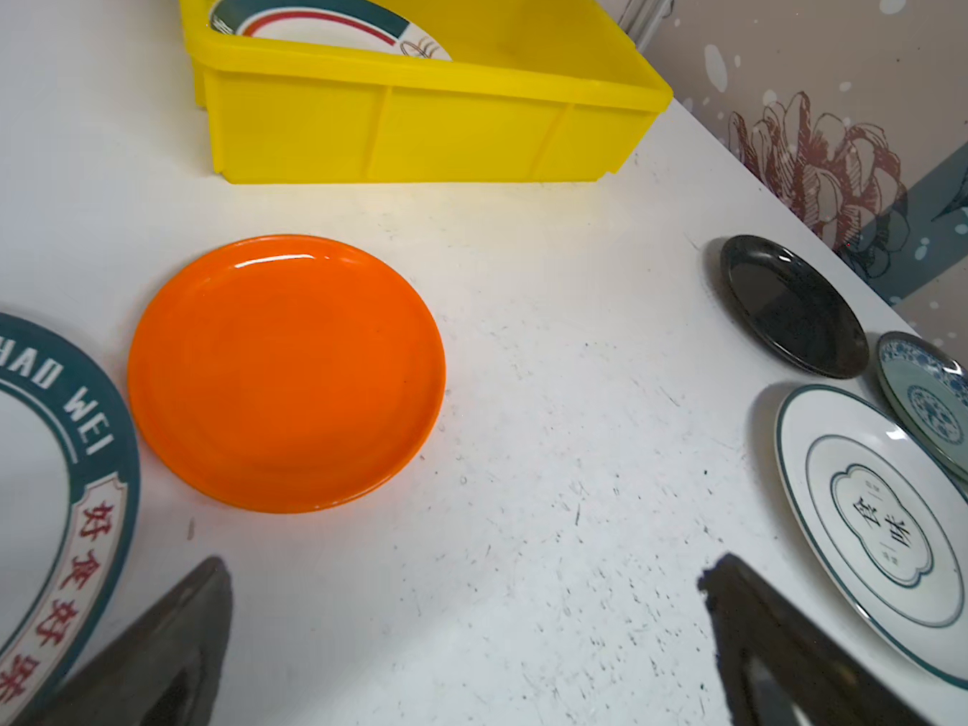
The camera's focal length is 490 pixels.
### Judging by the photo, is the bright yellow rectangular plastic bin at <545, 103> more to the left or more to the right than the orange plate at <286, 376>?
Right

### In this photo, which way must the orange plate at <286, 376> travel vertically to reach the bright yellow rectangular plastic bin at <545, 103>: up or down?
Up

